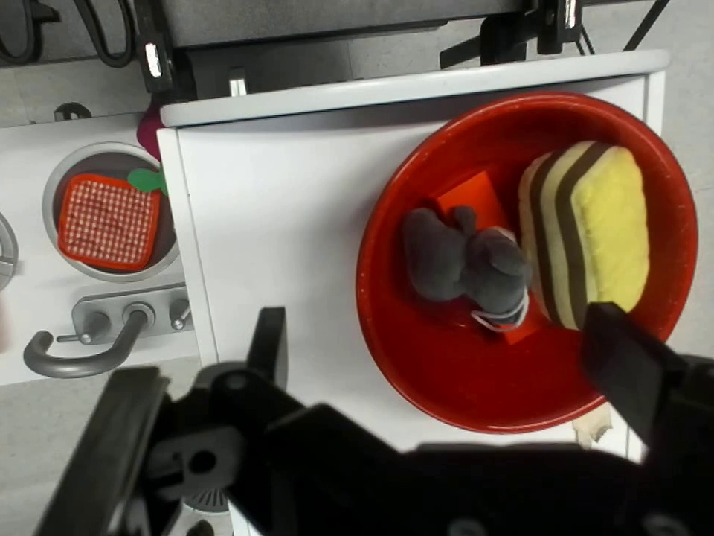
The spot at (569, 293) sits 24.7 centimetres from the camera.
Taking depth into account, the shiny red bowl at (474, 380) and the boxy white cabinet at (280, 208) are 13.2 centimetres apart.
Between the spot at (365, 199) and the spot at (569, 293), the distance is 10.7 centimetres.
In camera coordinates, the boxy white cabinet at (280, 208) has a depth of 27.6 centimetres.
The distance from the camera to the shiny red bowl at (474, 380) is 28.2 centimetres.
